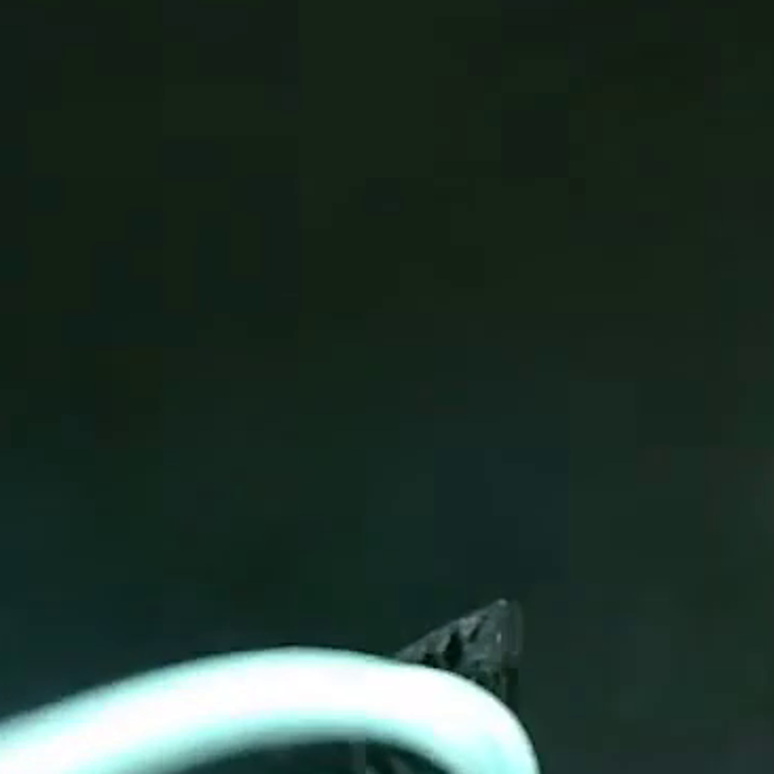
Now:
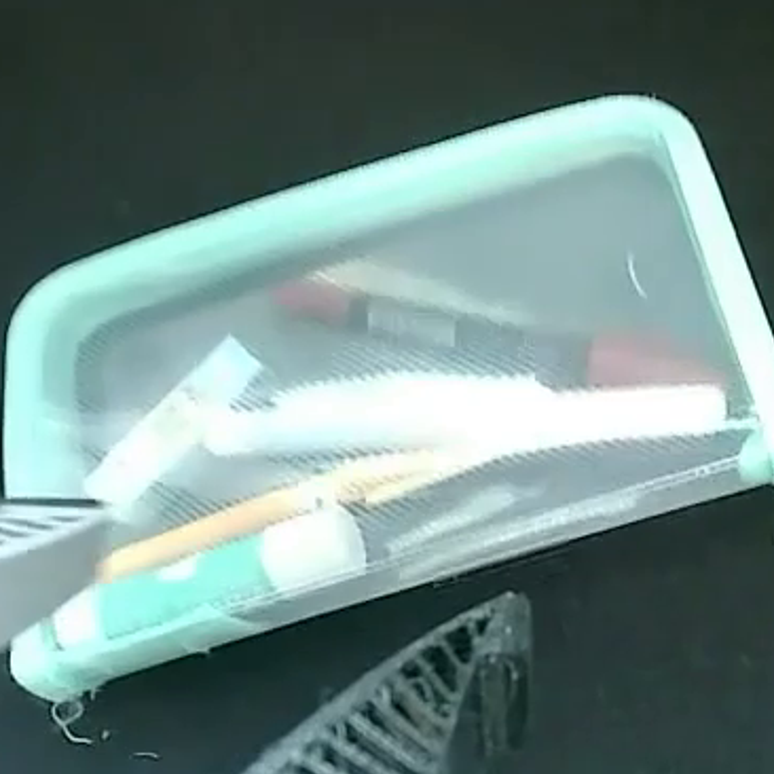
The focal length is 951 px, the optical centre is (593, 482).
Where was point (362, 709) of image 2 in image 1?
on the gripper
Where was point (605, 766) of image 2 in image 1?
out of view
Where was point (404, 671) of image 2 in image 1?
on the gripper
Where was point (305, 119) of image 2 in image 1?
out of view
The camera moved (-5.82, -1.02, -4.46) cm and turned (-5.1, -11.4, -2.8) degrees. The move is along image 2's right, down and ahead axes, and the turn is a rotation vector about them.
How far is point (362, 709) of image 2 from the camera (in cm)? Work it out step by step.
In image 1: it moves with the camera, so can't triangulate
Depth ≈ 11.0 cm
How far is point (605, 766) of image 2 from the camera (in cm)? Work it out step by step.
In image 1: out of view, so can't triangulate
Depth ≈ 25.0 cm
